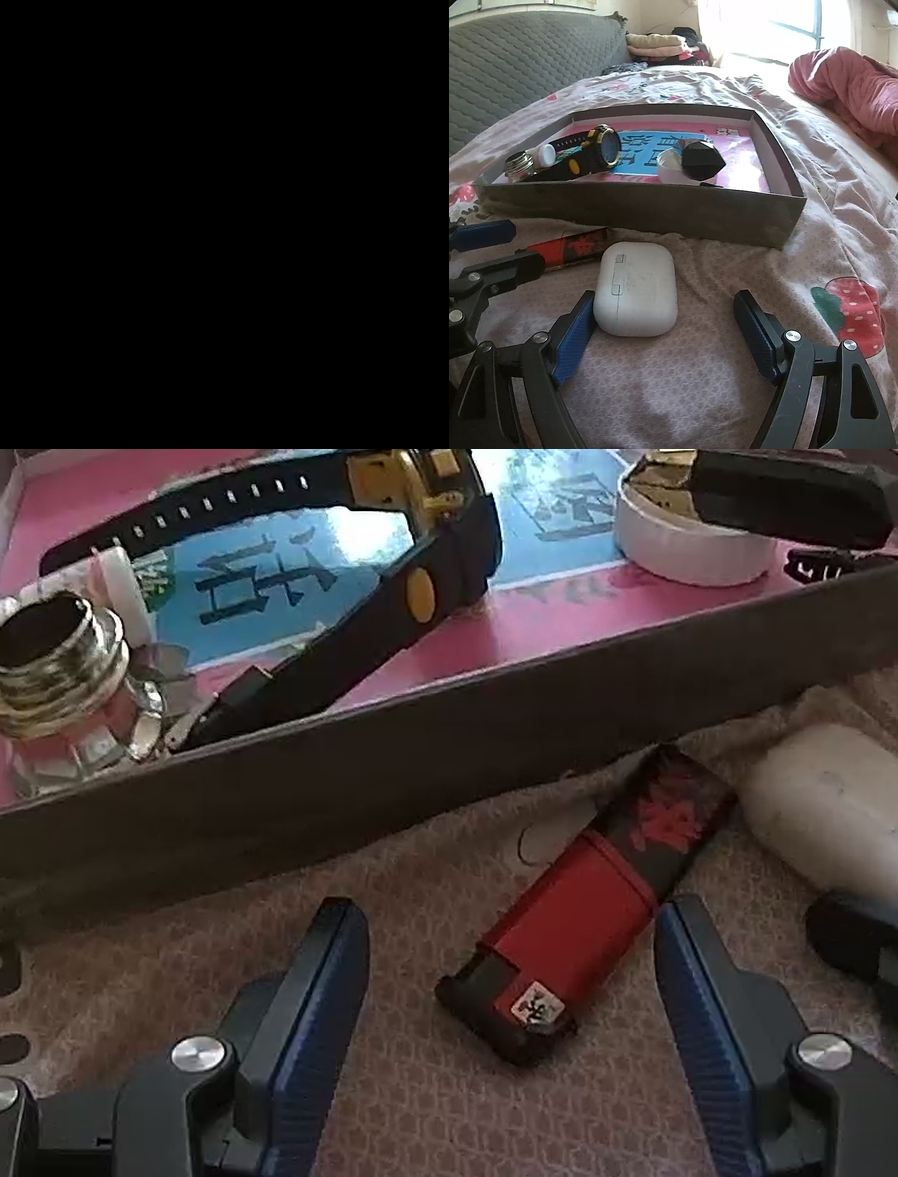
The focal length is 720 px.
**Going by depth from the camera, is the surface at (447, 878) the nearer one relative to the white round tin near (690, 549)?**
Yes.

**What's the distance between the white round tin near (690, 549) and the grey tray near (408, 777)? Answer in cm.**
Around 10.6 cm.

**Quick check: how far is the surface at (268, 822) from the surface at (62, 912)? Answer in cm.**
Around 5.0 cm.

